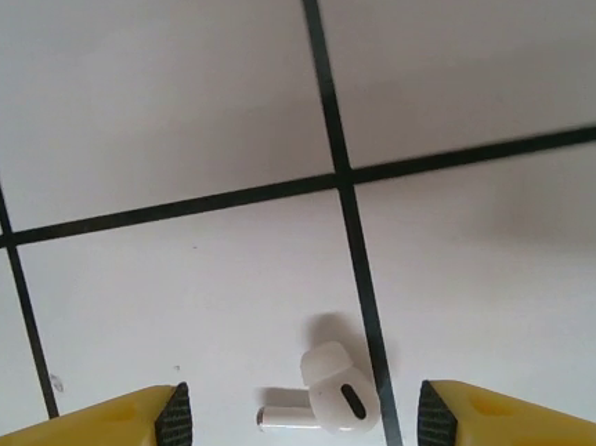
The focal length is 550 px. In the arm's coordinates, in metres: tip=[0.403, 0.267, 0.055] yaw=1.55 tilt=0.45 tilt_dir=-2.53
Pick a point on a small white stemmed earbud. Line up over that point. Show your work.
Small white stemmed earbud: at (345, 405)
Going straight down, the gripper lands at: (350, 332)
Gap right in the picture ≈ -0.002 m
Gap up in the picture ≈ -0.019 m
Picture right, in the arm's axes = (cos(yaw), sin(yaw)) = (cos(1.55), sin(1.55)) = (0.021, 1.000)
Picture up, in the arm's axes = (-sin(yaw), cos(yaw)) = (-1.000, 0.021)
Move = gap right * picture right + gap up * picture up = -0.002 * (0.021, 1.000) + (-0.019) * (-1.000, 0.021) = (0.019, -0.002) m
Target = tip + move = (0.403, 0.267) + (0.019, -0.002) = (0.422, 0.265) m
Distance to move = sqrt(0.019^2 + (-0.002)^2) = 0.019 m
Lined up already (within 0.02 m)? 0.019 < 0.02, so yes
